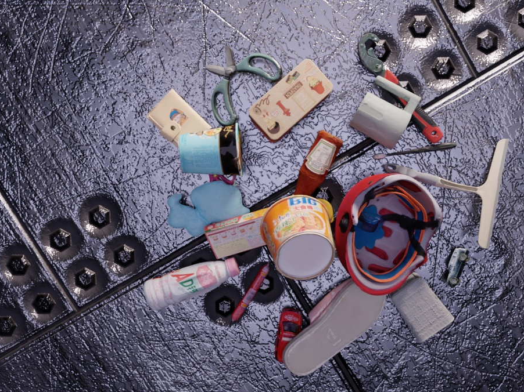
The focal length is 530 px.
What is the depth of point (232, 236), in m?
1.109
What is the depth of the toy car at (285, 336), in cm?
115.5
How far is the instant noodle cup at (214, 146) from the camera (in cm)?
107.9
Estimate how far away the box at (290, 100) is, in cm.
109.8
